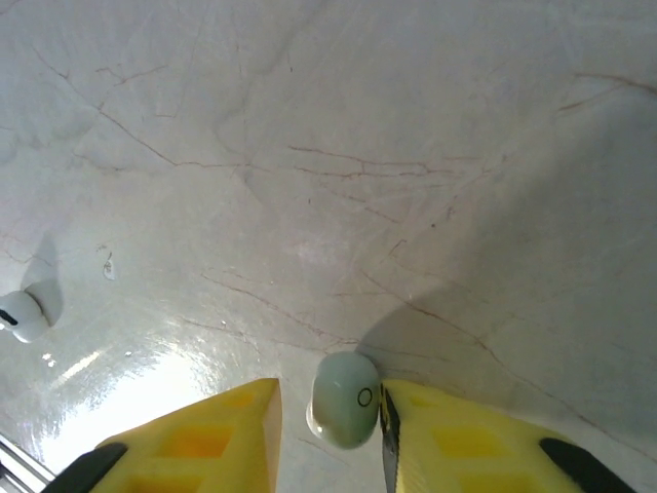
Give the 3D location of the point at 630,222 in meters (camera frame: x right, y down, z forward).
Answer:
(0.049, -0.004, 0.063)

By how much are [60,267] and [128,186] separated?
6.1cm

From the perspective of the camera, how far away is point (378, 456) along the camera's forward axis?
0.107m

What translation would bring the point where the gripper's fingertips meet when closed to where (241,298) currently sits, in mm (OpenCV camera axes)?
(-24, -21, 18)

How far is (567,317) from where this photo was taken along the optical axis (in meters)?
0.073

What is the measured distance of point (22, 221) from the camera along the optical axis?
15.5cm

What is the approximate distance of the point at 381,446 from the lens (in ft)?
0.344

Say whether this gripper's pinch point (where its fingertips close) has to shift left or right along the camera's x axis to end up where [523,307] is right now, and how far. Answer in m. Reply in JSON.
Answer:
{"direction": "right", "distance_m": 0.036}

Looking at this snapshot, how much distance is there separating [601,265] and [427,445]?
0.041 metres

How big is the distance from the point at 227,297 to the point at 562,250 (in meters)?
0.083

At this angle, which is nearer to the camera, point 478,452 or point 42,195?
point 478,452

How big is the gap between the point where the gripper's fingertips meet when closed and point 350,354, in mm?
11

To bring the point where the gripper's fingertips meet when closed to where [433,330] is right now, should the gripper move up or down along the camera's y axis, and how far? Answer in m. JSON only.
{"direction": "up", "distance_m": 0.017}

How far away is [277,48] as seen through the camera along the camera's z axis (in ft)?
0.268

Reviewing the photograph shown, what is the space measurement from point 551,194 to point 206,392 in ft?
0.385

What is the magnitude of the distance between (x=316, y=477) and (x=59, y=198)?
125 millimetres

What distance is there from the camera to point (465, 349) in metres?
0.084

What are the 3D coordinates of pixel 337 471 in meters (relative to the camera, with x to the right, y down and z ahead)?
(0.004, 0.065, 0.116)

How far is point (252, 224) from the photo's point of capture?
10.0cm

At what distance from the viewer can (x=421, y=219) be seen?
0.260 feet

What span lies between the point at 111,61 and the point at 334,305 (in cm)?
8.6

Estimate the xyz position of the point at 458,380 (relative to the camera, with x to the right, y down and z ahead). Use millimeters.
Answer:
(29, 29, 88)

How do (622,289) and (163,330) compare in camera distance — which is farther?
(163,330)

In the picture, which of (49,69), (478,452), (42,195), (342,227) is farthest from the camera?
(42,195)

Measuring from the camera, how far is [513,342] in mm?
79

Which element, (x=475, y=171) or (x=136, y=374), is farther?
(x=136, y=374)

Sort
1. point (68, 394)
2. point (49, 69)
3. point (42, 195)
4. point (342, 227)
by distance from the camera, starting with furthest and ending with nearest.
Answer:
1. point (68, 394)
2. point (42, 195)
3. point (49, 69)
4. point (342, 227)
